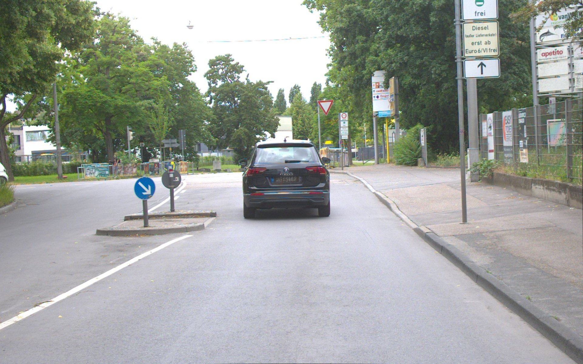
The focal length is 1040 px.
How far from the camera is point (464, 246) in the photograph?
14564mm

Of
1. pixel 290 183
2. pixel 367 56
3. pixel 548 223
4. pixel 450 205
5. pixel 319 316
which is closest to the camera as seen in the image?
pixel 319 316

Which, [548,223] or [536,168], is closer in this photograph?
[548,223]

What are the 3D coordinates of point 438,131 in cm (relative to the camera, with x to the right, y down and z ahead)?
(670, -209, 4691)

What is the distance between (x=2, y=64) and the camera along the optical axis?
36.3m

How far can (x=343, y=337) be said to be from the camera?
28.2 feet

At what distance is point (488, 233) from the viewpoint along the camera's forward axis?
52.6ft

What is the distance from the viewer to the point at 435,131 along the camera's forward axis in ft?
153

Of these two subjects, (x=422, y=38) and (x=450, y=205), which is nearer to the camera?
(x=450, y=205)

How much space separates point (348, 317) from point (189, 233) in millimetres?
8986

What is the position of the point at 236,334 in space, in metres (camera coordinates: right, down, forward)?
(-0.45, 1.32, 8.85)

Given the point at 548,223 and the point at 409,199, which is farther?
the point at 409,199

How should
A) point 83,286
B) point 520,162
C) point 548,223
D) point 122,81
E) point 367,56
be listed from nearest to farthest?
point 83,286 < point 548,223 < point 520,162 < point 367,56 < point 122,81

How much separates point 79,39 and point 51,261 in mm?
20568

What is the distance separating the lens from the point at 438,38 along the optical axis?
45.0 m

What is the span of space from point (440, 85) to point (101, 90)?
96.5ft

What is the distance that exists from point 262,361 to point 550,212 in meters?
11.8

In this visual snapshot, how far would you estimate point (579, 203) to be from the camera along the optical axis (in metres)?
18.6

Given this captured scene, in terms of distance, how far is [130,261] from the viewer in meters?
14.4

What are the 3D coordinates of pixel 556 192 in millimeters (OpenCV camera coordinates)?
(5201, 278, 20268)

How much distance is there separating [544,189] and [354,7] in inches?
1374

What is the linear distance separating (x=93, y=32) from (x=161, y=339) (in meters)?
26.9

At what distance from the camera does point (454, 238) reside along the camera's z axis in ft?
51.7
